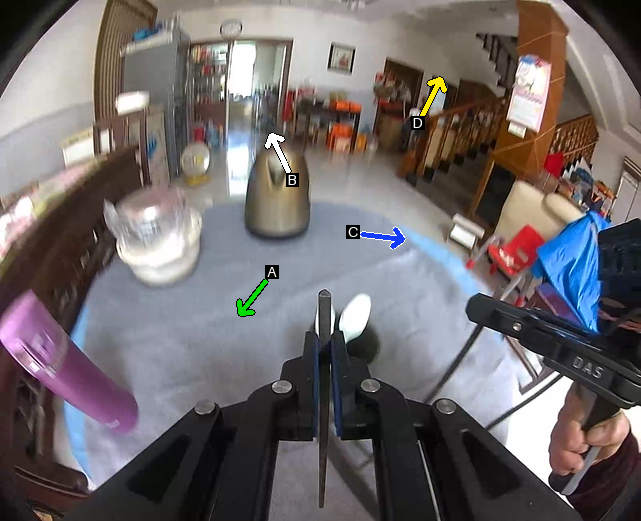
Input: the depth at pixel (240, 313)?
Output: 39.6 centimetres
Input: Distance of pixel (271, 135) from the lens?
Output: 396.3 centimetres
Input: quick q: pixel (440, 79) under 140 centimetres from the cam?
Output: no
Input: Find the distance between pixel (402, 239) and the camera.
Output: 63.7 centimetres
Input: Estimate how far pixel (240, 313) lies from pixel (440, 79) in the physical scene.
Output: 596.3 centimetres
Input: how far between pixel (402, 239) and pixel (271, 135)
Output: 429.8 centimetres
